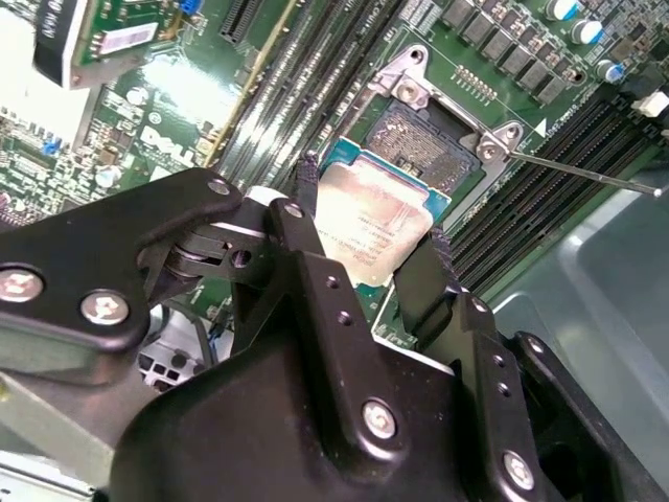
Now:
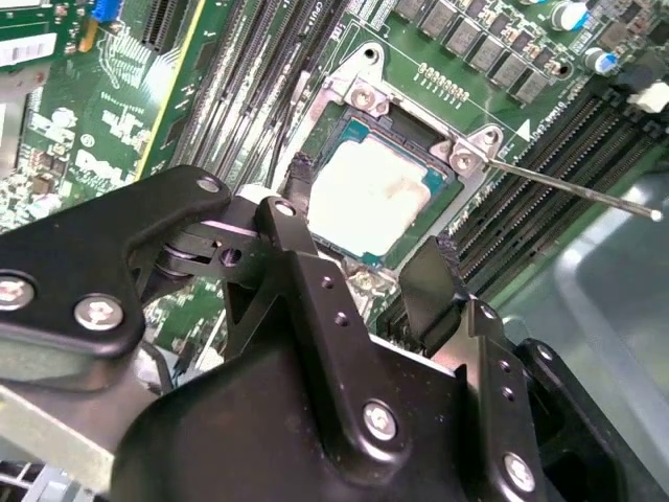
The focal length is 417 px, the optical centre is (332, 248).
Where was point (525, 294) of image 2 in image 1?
[531, 273]
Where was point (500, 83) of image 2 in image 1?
[524, 85]
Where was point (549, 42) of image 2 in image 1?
[568, 53]
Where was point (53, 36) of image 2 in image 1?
[155, 24]
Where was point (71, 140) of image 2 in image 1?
[140, 117]
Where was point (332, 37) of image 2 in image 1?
[385, 38]
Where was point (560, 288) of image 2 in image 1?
[564, 268]
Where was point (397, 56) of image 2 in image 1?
[439, 58]
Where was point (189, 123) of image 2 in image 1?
[251, 107]
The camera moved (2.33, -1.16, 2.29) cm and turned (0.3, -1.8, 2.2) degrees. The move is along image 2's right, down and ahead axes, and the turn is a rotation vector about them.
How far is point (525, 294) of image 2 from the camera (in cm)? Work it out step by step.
Same point in image 1: (531, 273)
Lens distortion: small
Corrected for the turn = (531, 273) rotated by (-0.3, 1.8, -2.2) degrees = (548, 268)
Parallax in y = 268 - 294 = -26 px
Pixels from centre = 268 - 248 = 20 px
Depth = (focal length · move down - pixels from centre · move ahead) / parallax = (417 · (-1.16) - 20 · 2.29) / (-26) = (-483.72 - 45.8) / (-26) = -529.52 / (-26) = 20.4 cm
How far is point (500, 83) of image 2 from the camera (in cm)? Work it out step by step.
Same point in image 1: (524, 85)
Lens distortion: small
Corrected for the turn = (524, 85) rotated by (-0.3, 1.8, -2.2) degrees = (533, 78)
Parallax in x = 533 - 500 = 33 px
Pixels from centre = 533 - 332 = 201 px
Depth = (focal length · move right - pixels from centre · move ahead) / parallax = (417 · 2.33 - 201 · 2.29) / 33 = (971.61 - 460.29) / 33 = 511.32 / 33 = 15.5 cm
